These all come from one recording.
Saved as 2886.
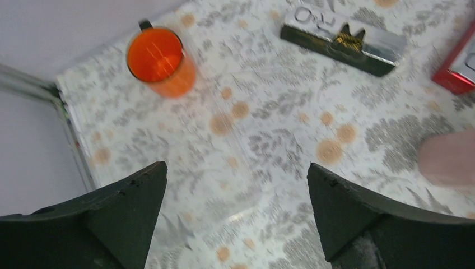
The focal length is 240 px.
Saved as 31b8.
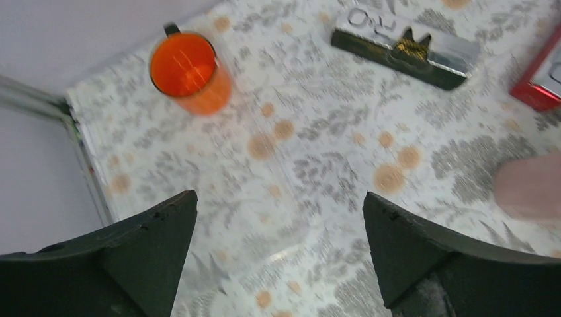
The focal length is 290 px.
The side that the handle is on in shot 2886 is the left.
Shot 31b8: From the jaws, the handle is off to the left as seen in the photo.
